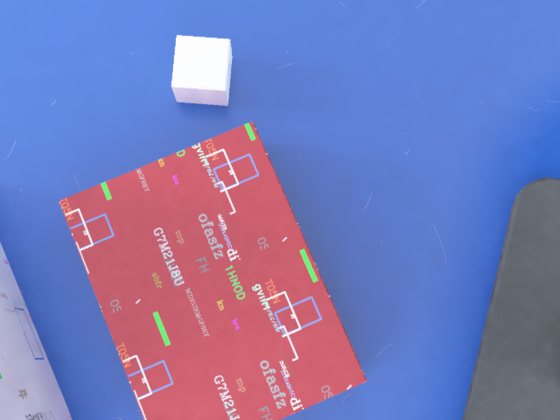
**Guess how far the box at pixel (212, 286) is from the lens. Reply in plain English.**
It's about 0.502 meters away.

**What depth does the camera see pixel (511, 179) at? Reply in plain English.**
About 0.575 meters.

**what is distance of the block at pixel (202, 70) to the camera
Reply in plain English.**
Roughly 0.546 meters from the viewpoint.

**Is pixel (91, 52) more remote from the camera than pixel (264, 389)?**
Yep.

**Estimate the camera's range to pixel (389, 91). Reply in plain English.**
0.584 meters.

**Range to pixel (257, 413)? Reply in plain English.**
Close to 0.490 meters.

